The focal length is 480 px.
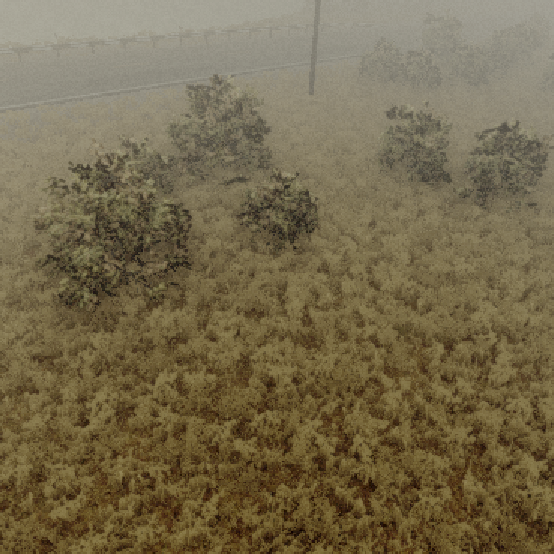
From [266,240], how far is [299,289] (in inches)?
93.0

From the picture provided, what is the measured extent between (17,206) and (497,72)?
29839mm

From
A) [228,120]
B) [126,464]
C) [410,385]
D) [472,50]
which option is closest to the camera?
[126,464]

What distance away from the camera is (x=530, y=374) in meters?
10.5

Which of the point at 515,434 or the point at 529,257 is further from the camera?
the point at 529,257

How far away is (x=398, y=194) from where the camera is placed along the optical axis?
1668 centimetres

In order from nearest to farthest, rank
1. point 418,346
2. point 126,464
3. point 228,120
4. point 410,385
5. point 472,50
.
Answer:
point 126,464, point 410,385, point 418,346, point 228,120, point 472,50

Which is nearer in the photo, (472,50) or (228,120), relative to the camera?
(228,120)

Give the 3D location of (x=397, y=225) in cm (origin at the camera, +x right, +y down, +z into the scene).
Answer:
(383, -164, 1463)

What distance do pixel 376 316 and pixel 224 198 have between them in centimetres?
667

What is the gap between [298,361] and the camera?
34.6ft

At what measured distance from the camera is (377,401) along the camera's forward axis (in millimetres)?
9976

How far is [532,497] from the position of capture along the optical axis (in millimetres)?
7912

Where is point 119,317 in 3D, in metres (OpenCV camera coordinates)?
(-3.47, 0.84, 11.73)

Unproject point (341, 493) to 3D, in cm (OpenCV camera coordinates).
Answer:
(115, 357, 836)

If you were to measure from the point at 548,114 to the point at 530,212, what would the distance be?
12.2 m

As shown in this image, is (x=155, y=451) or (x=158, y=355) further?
(x=158, y=355)

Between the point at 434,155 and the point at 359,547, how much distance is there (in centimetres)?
1272

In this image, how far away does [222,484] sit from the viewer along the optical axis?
883cm

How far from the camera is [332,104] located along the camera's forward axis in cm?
2485

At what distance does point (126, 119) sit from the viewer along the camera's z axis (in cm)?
2080

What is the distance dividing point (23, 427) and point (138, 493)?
94.6 inches

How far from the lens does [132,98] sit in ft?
76.1
